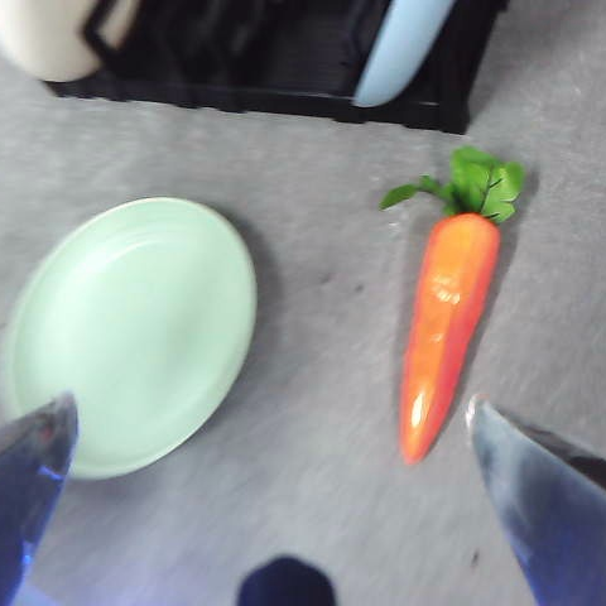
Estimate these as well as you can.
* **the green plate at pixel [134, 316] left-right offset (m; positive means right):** -0.105
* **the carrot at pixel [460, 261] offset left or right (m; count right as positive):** +0.101
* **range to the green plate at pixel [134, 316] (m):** 0.422
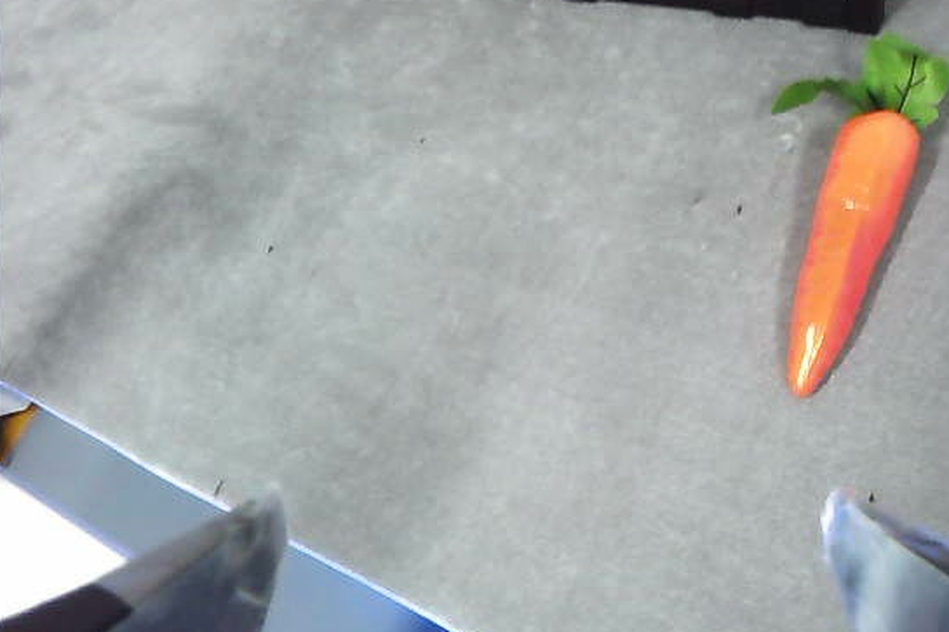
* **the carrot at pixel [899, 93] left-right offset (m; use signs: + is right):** +0.164
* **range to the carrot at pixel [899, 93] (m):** 0.383
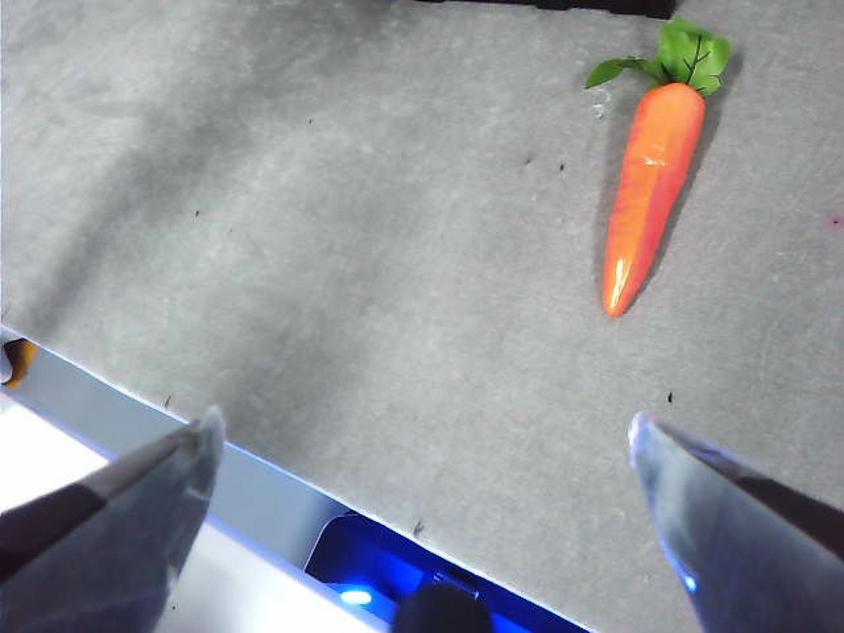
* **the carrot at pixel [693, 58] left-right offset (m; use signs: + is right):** +0.156
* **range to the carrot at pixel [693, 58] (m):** 0.357
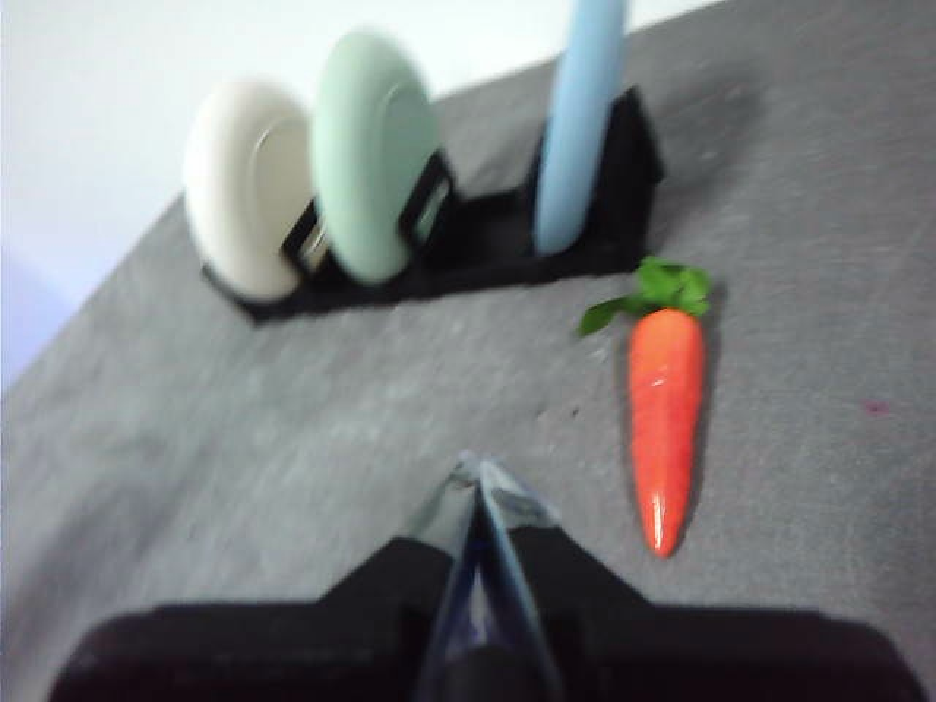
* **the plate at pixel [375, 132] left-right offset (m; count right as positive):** -0.070
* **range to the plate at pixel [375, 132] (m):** 0.450
